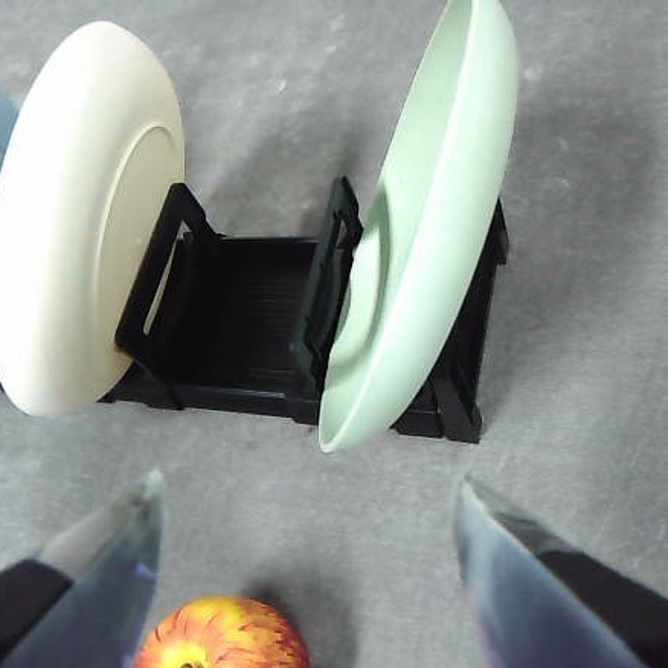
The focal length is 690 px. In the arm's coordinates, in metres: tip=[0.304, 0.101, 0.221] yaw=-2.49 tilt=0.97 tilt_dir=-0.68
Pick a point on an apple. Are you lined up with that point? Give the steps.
Apple: pixel (215, 667)
Spot straight below the gripper: (460, 666)
Offset right in the picture ≈ -0.088 m
Offset up in the picture ≈ -0.006 m
Picture right, in the arm's axes = (cos(yaw), sin(yaw)) = (cos(-2.49), sin(-2.49)) = (-0.795, -0.606)
Picture up, in the arm's axes = (-sin(yaw), cos(yaw)) = (0.606, -0.795)
Move = offset right · picture right + offset up · picture up = -0.088 · (-0.795, -0.606) + (-0.006) · (0.606, -0.795) = (0.066, 0.058) m
Goal = tip + move = (0.304, 0.101) + (0.066, 0.058) = (0.370, 0.159) m
Length of the move = √(0.066² + 0.058²) = 0.088 m
Lined up (within 0.02 m)? 0.088 ≥ 0.02, so no
